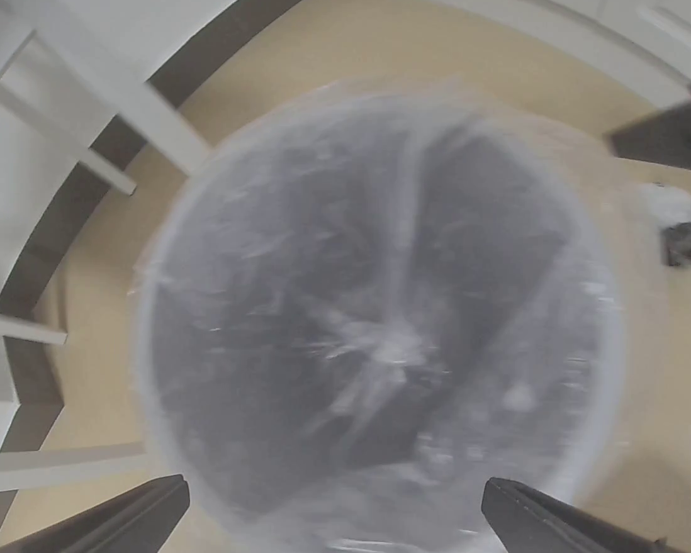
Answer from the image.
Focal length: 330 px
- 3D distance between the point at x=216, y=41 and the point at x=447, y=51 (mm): 457
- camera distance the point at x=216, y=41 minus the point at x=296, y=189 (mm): 393
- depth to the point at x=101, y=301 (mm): 506
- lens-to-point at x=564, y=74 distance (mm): 424
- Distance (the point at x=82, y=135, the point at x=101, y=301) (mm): 325
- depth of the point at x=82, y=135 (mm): 495
